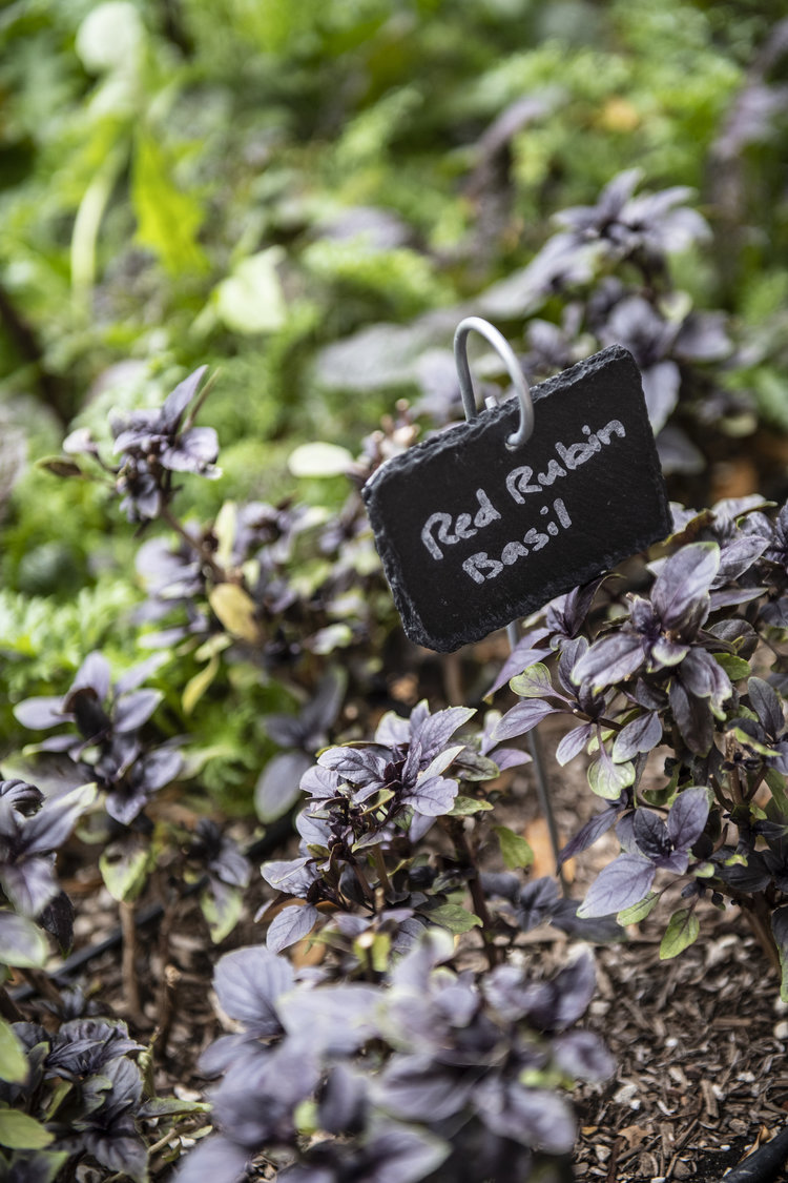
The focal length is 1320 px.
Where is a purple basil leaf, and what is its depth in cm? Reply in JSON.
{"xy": [332, 1018], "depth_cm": 32.0}
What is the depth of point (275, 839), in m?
0.568
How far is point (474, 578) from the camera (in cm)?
40.7
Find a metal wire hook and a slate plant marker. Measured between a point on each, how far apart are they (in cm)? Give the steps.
Metal wire hook: pixel (510, 366), depth ≈ 37.7 cm
Slate plant marker: pixel (518, 500), depth ≈ 40.5 cm
Offset across the image ≈ 3.7 cm
Depth offset = 40.5 - 37.7 = 2.8 cm
Straight-line distance = sqrt(offset across the image^2 + depth offset^2) = sqrt(3.7^2 + 2.8^2) = 4.6 cm
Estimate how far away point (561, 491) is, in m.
0.410
